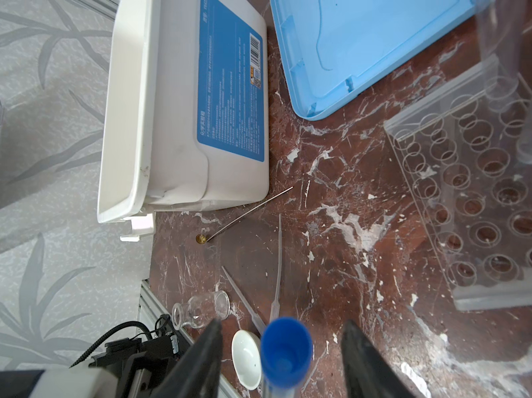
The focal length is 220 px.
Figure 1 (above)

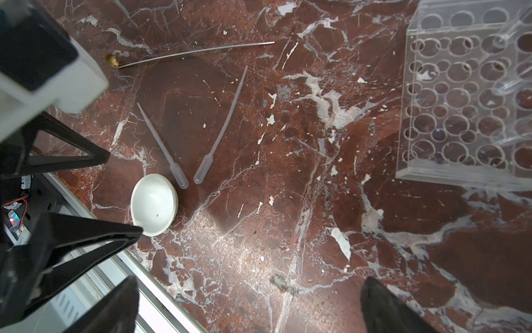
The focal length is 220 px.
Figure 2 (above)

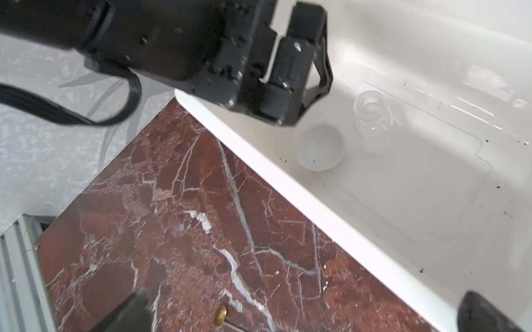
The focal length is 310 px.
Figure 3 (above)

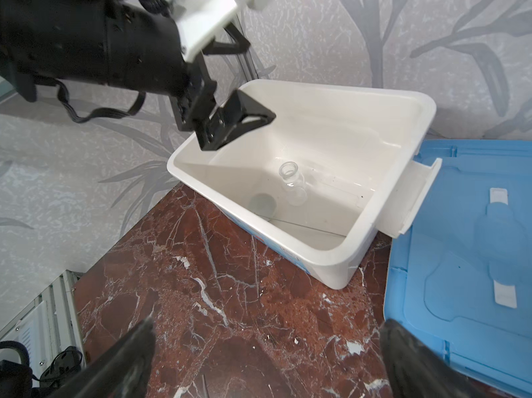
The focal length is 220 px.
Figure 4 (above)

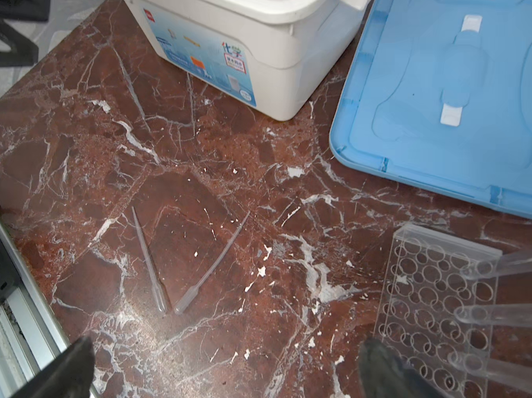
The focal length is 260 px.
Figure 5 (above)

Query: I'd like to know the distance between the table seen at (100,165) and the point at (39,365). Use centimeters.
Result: 25.7 centimeters
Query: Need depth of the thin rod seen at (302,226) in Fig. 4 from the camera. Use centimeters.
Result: 42.1 centimeters
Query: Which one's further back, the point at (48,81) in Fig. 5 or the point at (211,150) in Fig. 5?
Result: The point at (48,81) in Fig. 5
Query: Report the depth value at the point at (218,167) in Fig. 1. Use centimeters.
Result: 26.0 centimeters
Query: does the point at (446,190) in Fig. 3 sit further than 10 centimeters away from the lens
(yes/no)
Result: Yes
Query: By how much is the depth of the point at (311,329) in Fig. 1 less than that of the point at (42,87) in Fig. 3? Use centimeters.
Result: 24.8 centimeters
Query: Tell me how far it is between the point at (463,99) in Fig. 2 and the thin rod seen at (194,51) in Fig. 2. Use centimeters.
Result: 27.9 centimeters
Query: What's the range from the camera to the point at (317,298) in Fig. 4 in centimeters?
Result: 34.4 centimeters
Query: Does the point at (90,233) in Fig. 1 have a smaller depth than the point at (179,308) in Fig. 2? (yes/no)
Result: No
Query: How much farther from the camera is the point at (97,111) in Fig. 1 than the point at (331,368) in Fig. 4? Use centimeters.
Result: 36.9 centimeters
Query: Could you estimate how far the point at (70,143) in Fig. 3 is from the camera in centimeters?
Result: 57.8 centimeters
